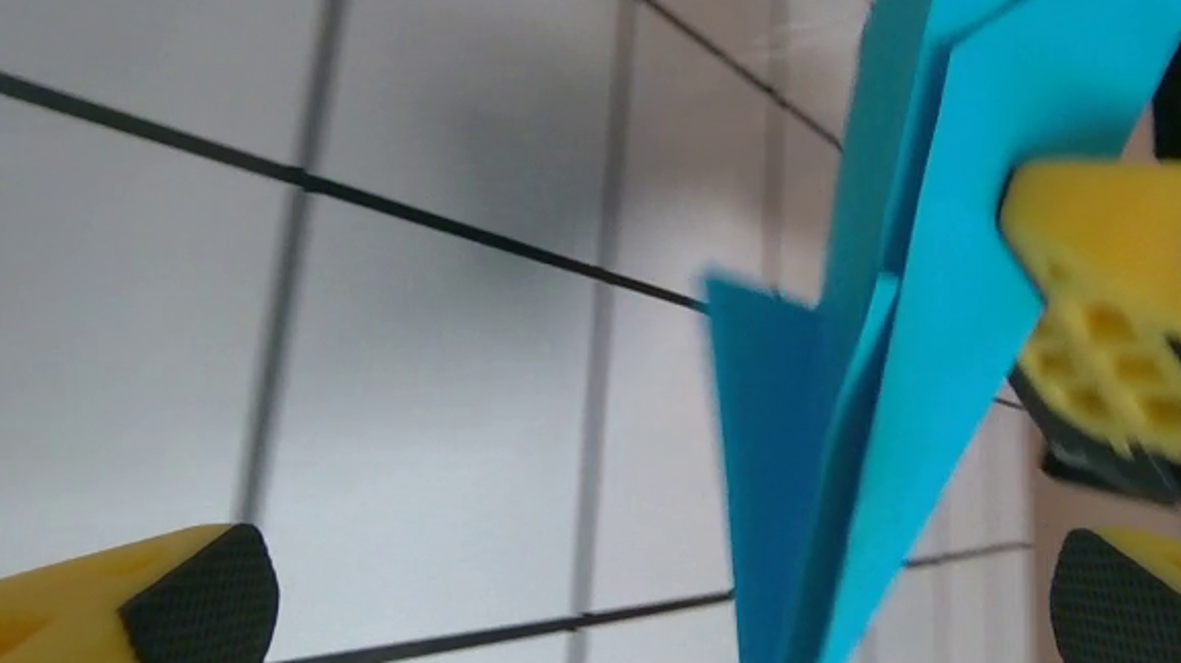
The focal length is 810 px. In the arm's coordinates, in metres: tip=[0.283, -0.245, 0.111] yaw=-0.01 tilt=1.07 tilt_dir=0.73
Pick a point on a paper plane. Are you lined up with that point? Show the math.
Paper plane: at (1034, 7)
Going straight down, the gripper lands at: (228, 501)
Gap right in the picture ≈ 0.081 m
Gap up in the picture ≈ 0.095 m
Picture right, in the arm's axes = (cos(yaw), sin(yaw)) = (cos(-0.01), sin(-0.01)) = (1.000, -0.010)
Picture up, in the arm's axes = (-sin(yaw), cos(yaw)) = (0.010, 1.000)
Move = gap right × picture right + gap up × picture up = 0.081 × (1.000, -0.010) + 0.095 × (0.010, 1.000) = (0.082, 0.094) m
New position = tip + move = (0.283, -0.245) + (0.082, 0.094) = (0.365, -0.151) m
Distance to move = √(0.082² + 0.094²) = 0.125 m
Lined up (within 0.02 m)? 0.125 ≥ 0.02, so no
